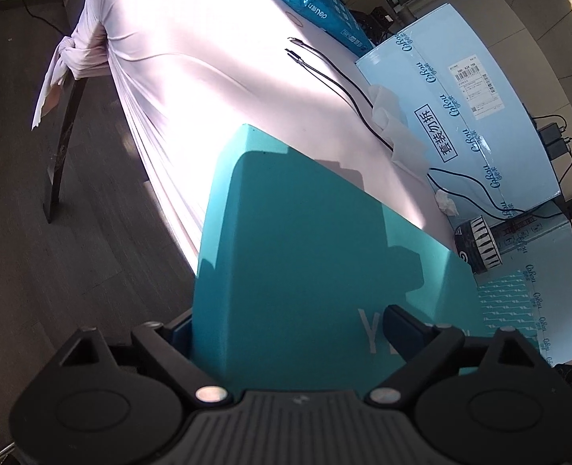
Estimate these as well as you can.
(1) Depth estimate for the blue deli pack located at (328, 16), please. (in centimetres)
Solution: 48.1 cm, roughly.
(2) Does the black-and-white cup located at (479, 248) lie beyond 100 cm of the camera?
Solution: No
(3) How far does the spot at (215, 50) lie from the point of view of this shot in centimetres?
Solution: Roughly 20.7 cm from the viewpoint.
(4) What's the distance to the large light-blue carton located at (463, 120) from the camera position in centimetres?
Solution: That's 48.1 cm.
